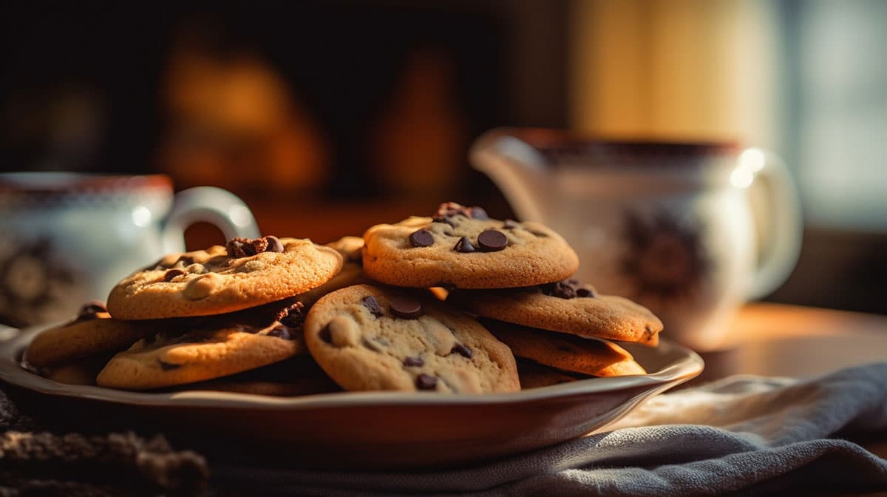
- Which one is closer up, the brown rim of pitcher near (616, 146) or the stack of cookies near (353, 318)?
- The stack of cookies.
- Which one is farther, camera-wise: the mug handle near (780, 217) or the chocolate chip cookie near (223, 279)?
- The mug handle.
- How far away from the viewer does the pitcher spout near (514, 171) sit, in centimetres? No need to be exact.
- 53 centimetres.
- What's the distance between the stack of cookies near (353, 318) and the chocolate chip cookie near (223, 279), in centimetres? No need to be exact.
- 4 centimetres.
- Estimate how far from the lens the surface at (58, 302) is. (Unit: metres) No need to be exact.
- 0.50 metres.
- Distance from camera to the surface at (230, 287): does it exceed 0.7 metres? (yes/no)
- No.
